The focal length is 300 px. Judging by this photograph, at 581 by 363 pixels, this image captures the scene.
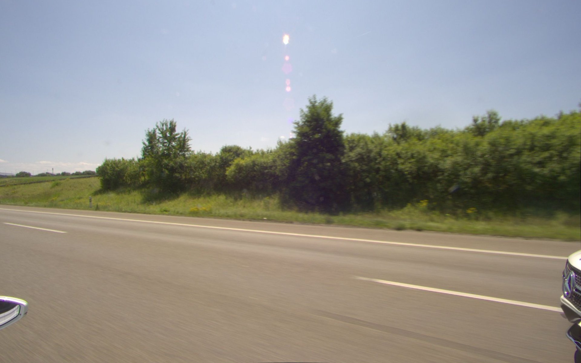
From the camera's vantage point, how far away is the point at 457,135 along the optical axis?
20665 millimetres

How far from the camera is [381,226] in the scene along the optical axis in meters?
12.7

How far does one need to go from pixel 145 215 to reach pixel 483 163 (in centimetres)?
1978

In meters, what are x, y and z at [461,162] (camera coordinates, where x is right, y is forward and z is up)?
(9.72, 16.92, 1.33)

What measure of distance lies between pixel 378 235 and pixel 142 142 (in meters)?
37.8

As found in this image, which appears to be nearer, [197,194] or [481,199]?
[481,199]

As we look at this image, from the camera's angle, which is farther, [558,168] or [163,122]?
[163,122]

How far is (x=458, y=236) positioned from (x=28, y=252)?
39.7ft

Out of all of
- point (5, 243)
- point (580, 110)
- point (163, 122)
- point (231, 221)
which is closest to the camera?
point (5, 243)

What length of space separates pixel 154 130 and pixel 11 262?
1453 inches

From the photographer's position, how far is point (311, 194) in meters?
20.5

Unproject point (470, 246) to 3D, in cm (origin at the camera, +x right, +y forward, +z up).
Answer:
(486, 803, -156)

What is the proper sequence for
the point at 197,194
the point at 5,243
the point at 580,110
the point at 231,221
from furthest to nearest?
1. the point at 197,194
2. the point at 580,110
3. the point at 231,221
4. the point at 5,243

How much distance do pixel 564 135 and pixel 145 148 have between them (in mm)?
41160

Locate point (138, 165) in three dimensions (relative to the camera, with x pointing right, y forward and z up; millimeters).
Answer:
(-19068, 37118, 2570)

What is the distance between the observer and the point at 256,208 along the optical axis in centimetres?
1960

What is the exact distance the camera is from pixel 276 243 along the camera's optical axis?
850 cm

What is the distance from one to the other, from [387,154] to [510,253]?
12.8m

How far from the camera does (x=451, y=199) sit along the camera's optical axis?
1803 cm

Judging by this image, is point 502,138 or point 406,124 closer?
point 502,138

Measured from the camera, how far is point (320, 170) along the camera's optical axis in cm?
1977

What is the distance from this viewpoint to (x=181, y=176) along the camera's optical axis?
30772mm

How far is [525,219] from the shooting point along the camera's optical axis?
14.5 meters
